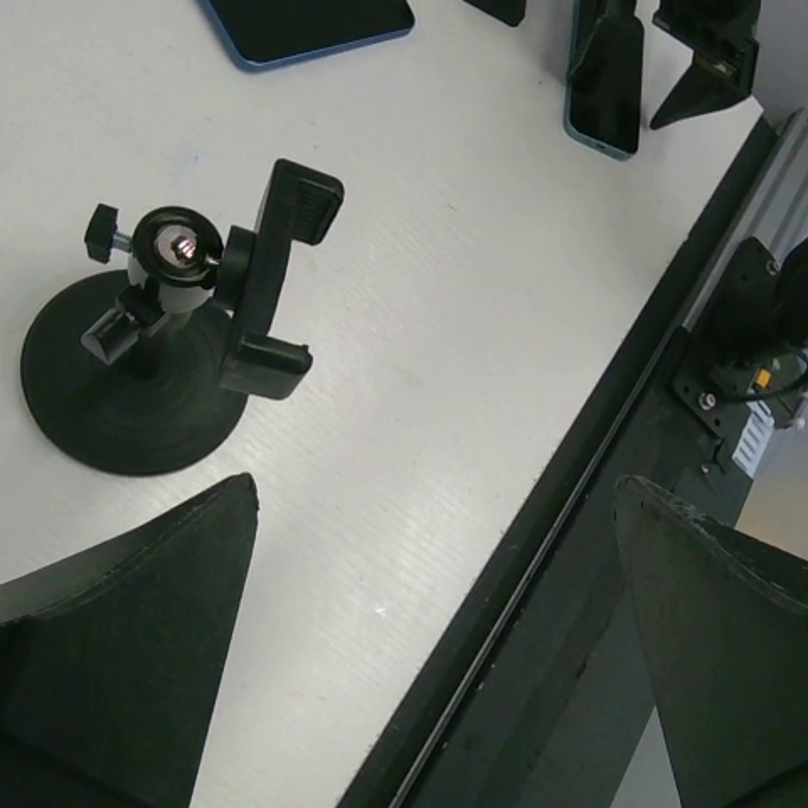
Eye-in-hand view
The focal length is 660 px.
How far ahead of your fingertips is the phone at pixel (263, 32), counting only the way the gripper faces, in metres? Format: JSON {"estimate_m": 0.372}
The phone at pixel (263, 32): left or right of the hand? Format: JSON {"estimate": "left"}
